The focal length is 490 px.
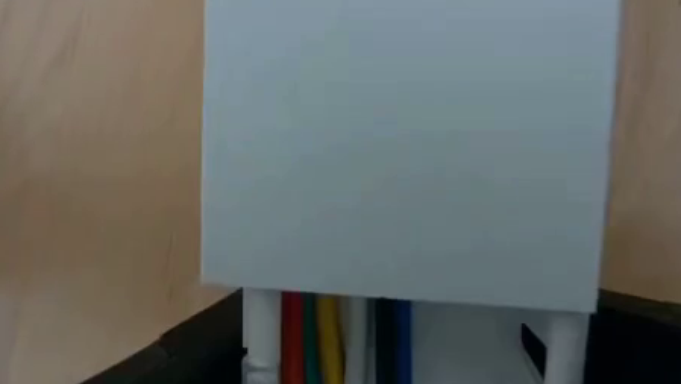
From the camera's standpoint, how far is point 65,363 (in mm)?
118

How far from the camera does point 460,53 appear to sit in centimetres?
6.6

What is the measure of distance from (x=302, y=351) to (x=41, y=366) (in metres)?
0.075

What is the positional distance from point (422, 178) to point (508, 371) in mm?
52

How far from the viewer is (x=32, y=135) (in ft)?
0.380

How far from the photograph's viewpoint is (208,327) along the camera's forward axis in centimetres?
7.6

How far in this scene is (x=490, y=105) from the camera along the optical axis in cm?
6.6

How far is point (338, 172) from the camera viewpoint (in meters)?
0.068

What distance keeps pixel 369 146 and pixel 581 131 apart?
28 millimetres

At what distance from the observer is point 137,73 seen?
0.111 metres

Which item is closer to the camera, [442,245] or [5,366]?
[442,245]

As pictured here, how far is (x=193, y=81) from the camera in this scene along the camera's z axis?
0.357ft

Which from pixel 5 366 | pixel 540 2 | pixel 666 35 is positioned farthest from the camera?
pixel 5 366

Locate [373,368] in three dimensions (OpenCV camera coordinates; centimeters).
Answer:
(0.7, 3.5, 9.7)

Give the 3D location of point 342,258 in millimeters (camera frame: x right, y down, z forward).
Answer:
(0, 9, 68)

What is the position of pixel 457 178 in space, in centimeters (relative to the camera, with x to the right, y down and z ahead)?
(1.6, -0.2, 6.6)

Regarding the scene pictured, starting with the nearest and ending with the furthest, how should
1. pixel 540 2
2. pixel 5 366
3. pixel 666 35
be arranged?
pixel 540 2 < pixel 666 35 < pixel 5 366

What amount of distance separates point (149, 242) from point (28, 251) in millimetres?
32

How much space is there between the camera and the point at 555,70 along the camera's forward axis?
6.5cm

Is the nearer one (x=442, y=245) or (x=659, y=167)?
(x=442, y=245)

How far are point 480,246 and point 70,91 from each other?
0.098 metres

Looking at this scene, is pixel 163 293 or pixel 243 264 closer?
pixel 243 264
